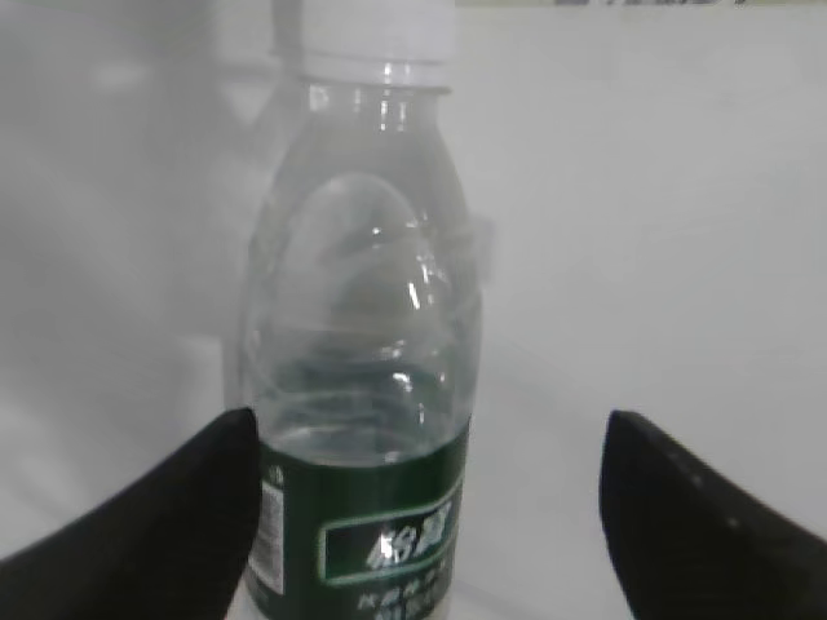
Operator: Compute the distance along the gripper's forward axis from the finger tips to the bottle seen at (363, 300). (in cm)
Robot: 7.1 cm
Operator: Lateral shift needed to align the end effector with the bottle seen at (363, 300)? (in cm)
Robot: left 1.8 cm
